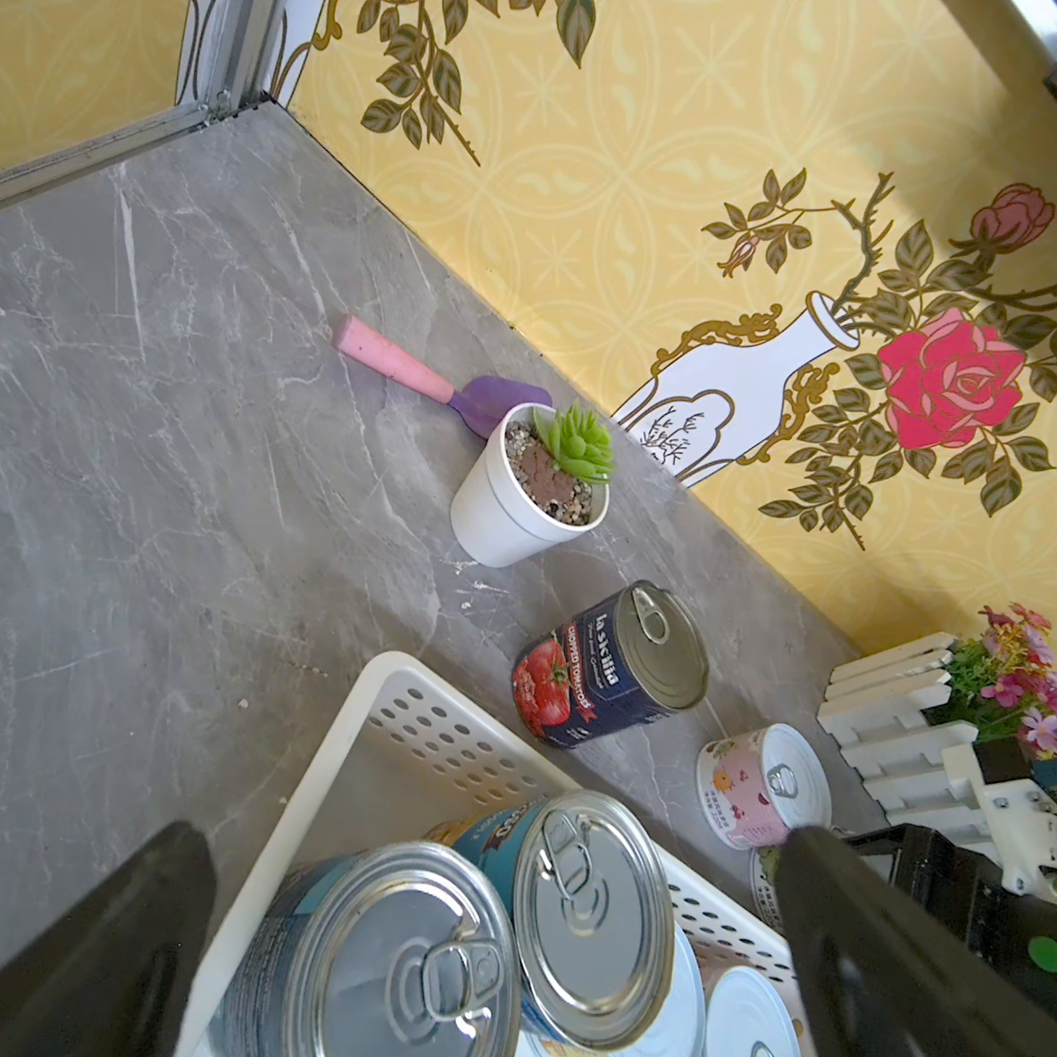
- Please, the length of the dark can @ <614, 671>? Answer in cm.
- Roughly 12.3 centimeters.
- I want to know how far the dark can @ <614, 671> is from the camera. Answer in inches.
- 13.1 inches, roughly.
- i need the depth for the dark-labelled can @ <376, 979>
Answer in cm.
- It's about 19.5 centimeters away.
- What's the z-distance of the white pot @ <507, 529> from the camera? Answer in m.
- It's 0.396 meters away.
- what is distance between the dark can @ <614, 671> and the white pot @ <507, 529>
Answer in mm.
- Around 112 millimeters.
